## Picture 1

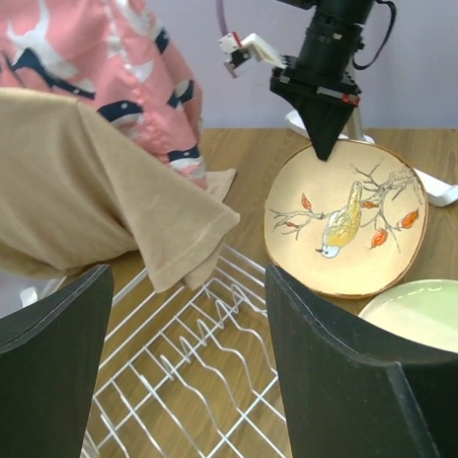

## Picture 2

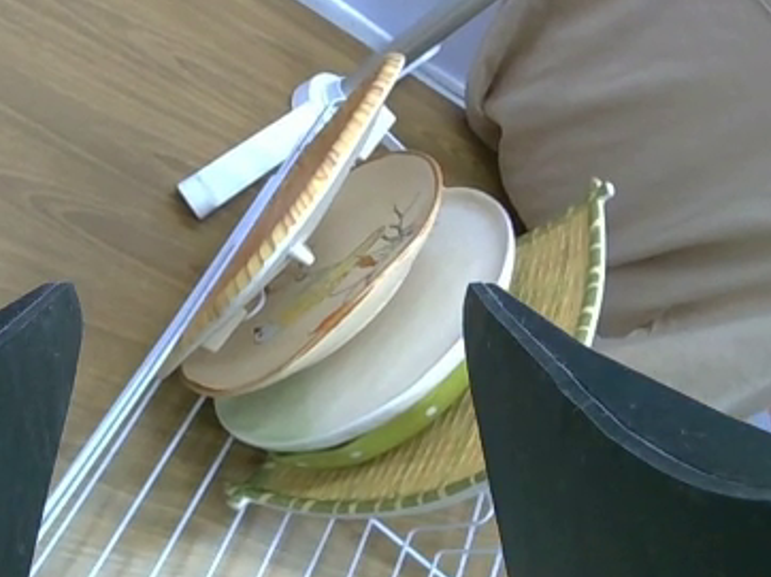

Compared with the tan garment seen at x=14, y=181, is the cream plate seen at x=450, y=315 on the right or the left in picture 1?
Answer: right
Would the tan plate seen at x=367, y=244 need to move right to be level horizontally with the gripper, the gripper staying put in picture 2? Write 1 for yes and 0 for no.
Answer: 0
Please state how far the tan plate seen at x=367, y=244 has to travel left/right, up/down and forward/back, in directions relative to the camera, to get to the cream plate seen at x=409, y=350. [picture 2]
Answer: right 17 mm, down 52 mm, back 68 mm
